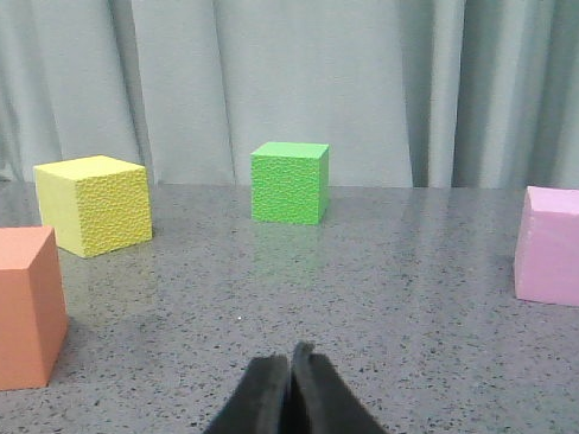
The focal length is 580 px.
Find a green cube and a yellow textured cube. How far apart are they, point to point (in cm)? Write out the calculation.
Green cube: pixel (288, 171), depth ≈ 49.8 cm
Yellow textured cube: pixel (93, 198), depth ≈ 42.6 cm
Offset in the image plane ≈ 14.6 cm
Depth offset = 49.8 - 42.6 = 7.2 cm
Distance = √(offset in the image plane² + depth offset²) = √(14.6² + 7.2²) = 16.3 cm
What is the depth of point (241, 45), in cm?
60.1
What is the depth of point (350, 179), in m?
0.640
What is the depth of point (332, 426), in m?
0.088
